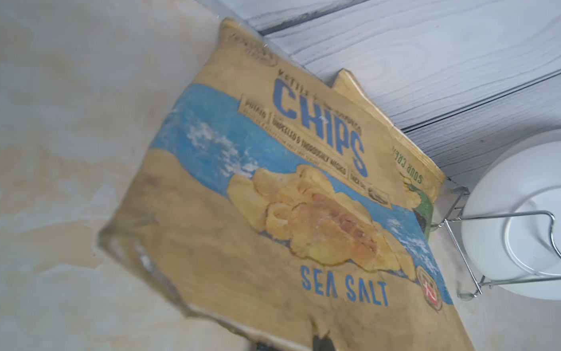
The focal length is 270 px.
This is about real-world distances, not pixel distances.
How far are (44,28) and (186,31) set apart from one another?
9.6cm

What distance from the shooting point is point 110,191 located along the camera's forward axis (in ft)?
0.633

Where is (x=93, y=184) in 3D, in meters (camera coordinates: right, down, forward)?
(-0.123, 0.006, 0.189)

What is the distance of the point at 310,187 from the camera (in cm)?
15.6

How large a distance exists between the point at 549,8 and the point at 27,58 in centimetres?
39.2

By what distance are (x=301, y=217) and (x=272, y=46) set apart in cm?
22.2

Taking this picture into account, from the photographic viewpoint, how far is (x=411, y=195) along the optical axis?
32.1 cm

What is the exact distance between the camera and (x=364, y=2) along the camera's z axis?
0.244 meters

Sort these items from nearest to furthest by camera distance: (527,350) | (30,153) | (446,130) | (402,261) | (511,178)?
(402,261), (30,153), (511,178), (446,130), (527,350)

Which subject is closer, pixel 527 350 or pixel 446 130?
pixel 446 130

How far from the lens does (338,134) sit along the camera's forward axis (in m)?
0.216

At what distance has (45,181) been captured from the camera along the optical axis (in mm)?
178

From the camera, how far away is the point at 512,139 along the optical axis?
337 mm

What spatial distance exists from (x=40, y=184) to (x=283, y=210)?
0.504 ft

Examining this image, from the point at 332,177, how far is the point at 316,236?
5.1 cm

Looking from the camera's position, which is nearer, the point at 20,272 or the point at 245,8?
the point at 20,272

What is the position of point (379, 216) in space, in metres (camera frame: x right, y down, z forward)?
(0.069, 0.027, 0.177)

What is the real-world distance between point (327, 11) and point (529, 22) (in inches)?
6.98

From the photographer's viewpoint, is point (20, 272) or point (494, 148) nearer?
point (20, 272)

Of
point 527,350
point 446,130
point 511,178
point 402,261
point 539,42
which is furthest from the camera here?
point 527,350

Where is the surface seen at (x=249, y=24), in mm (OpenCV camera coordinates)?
(-30, -145, 291)

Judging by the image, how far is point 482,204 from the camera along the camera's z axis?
11.87 inches

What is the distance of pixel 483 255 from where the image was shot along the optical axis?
30.1 centimetres
